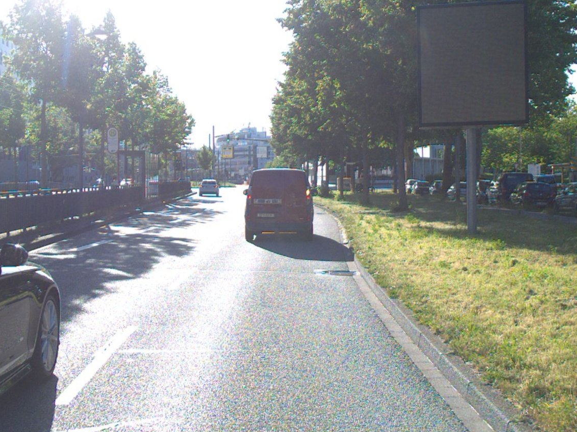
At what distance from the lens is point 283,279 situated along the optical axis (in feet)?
44.5

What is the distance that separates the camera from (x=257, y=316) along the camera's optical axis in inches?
381

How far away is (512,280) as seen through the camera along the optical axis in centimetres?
1095

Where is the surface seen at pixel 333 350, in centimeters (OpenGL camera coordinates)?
(43, -121, -785)

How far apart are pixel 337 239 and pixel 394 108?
14.8 meters

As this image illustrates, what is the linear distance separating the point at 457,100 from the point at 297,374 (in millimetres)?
13294

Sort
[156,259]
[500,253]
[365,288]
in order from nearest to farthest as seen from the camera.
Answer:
[365,288] < [500,253] < [156,259]

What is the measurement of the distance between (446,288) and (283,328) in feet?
8.64

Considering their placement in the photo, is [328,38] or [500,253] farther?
[328,38]

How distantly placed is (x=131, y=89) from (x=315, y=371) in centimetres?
2944

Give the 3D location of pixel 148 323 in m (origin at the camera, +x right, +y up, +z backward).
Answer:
(-1.54, -1.13, -9.14)

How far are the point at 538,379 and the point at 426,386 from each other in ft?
3.20

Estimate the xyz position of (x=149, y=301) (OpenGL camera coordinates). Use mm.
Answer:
(-1809, -1058, -10748)

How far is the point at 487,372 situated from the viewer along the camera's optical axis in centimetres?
639

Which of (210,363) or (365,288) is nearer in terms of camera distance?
(210,363)

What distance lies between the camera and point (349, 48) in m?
32.7

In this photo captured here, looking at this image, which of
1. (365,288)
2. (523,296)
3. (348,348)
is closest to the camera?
(348,348)

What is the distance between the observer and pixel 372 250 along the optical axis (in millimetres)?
16147

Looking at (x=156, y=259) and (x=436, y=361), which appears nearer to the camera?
(x=436, y=361)

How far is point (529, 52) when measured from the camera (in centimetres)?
2315

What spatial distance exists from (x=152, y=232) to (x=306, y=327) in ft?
52.7

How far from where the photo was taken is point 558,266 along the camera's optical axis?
12914 mm

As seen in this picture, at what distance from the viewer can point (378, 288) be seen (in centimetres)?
1210
